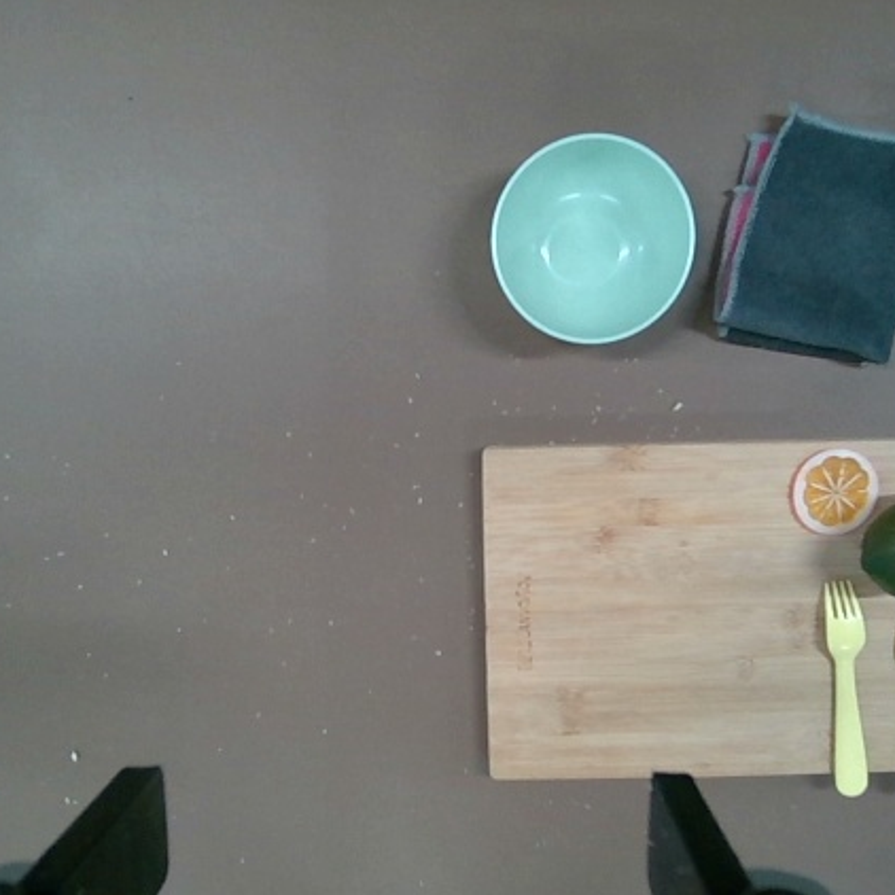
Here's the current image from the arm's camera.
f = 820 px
**Is the cutting board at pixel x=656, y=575 left or right of the robot hand?**
Right

**Would the hand remain short of the cutting board following a 20 cm forward move along its axis? (Y/N)**
Y

